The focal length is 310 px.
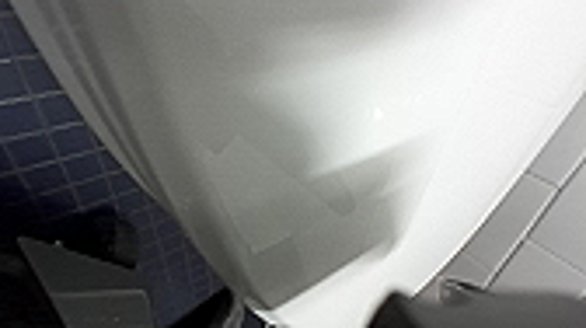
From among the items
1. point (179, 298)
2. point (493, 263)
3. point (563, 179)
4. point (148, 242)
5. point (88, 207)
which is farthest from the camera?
point (179, 298)

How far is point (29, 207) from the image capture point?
1.573 ft

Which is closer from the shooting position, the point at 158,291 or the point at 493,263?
the point at 493,263

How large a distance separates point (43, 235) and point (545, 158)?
71.8cm

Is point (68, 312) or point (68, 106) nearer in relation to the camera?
point (68, 312)

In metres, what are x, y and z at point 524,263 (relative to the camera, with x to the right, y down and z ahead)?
(0.297, 0.114, 0.387)

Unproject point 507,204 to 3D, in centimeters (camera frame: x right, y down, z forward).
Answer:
(27.2, 3.9, 38.3)

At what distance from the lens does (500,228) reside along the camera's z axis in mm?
397

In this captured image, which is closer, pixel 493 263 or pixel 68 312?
pixel 68 312

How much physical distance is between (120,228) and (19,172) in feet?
0.519

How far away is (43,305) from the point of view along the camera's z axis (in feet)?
1.035

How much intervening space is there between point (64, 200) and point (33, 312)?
0.822ft

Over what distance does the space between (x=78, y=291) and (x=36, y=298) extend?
46 millimetres

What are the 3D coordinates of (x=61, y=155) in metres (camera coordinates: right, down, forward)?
(-0.345, -0.026, 0.472)

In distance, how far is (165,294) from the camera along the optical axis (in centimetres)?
77.6

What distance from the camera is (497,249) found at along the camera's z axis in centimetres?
41.1

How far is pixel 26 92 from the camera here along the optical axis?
41.0cm

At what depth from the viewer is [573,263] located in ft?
1.135

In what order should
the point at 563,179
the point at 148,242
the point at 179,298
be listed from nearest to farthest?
the point at 563,179, the point at 148,242, the point at 179,298

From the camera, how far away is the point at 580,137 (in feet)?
1.009

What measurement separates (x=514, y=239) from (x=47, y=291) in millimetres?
542

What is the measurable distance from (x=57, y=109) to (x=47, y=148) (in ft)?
0.202

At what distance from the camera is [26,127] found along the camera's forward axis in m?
0.429
